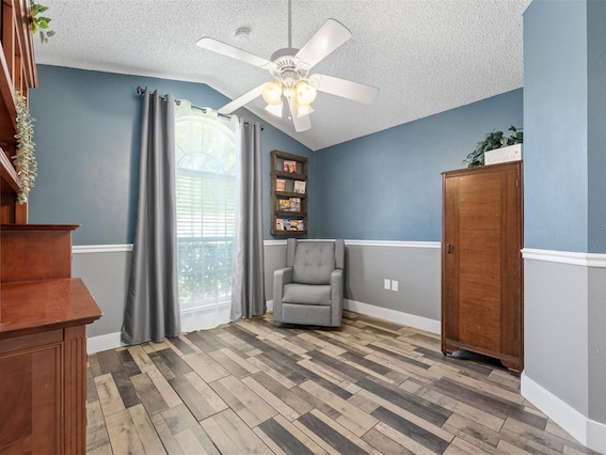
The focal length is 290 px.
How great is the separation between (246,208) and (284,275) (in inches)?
35.3

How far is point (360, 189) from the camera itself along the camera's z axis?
12.1 feet

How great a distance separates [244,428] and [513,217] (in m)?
2.19

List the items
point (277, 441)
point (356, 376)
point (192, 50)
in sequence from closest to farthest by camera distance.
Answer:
point (277, 441) < point (356, 376) < point (192, 50)

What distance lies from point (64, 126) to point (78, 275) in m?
1.25

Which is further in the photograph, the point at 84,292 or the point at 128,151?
the point at 128,151

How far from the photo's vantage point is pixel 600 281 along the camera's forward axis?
141 cm

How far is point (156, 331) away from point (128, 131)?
189cm

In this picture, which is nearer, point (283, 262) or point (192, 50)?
point (192, 50)

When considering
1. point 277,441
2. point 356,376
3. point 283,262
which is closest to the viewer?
point 277,441

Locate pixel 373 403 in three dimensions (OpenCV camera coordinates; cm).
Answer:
(43, 107, 174)

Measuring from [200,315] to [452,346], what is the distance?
96.0 inches

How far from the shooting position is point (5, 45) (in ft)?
3.86

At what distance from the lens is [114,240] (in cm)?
260

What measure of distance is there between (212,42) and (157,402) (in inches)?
82.5

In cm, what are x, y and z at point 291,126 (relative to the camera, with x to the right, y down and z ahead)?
(-15, -133, 378)

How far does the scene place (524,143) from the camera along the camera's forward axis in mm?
1904

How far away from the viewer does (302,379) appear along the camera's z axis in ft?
6.61

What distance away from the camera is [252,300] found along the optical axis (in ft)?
11.1

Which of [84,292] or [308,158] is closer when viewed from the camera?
[84,292]

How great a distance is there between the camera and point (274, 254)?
3.77 m

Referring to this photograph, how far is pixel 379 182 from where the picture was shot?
11.4ft

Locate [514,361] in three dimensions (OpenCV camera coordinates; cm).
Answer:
(150, 95, 204)
